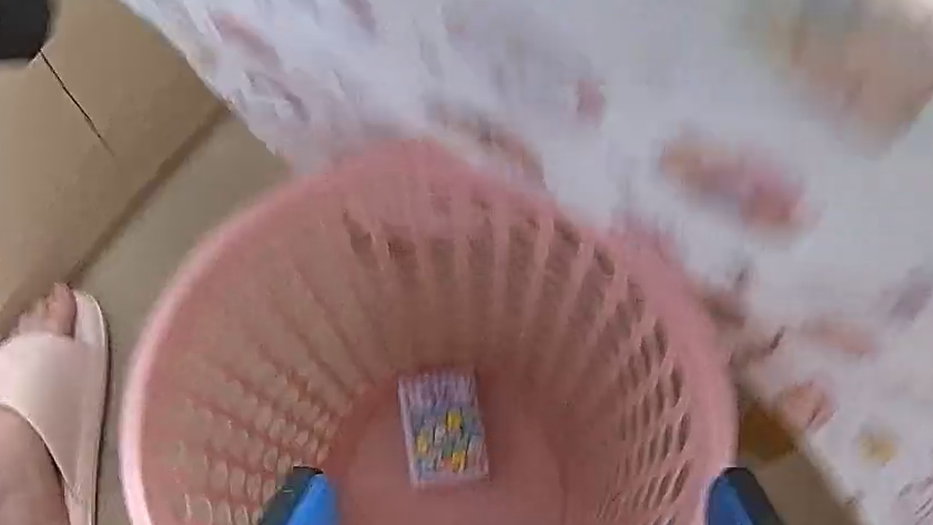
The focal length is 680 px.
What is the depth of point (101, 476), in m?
0.433
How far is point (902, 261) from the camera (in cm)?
10.4
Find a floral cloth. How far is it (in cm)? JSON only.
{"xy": [857, 52], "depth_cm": 6.9}
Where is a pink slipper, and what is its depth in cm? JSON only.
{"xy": [46, 380], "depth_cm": 40.3}
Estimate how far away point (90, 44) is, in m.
0.386
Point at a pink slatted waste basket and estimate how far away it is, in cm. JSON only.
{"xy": [213, 352], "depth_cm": 29.4}
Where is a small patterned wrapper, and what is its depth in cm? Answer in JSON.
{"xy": [443, 430], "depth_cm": 43.8}
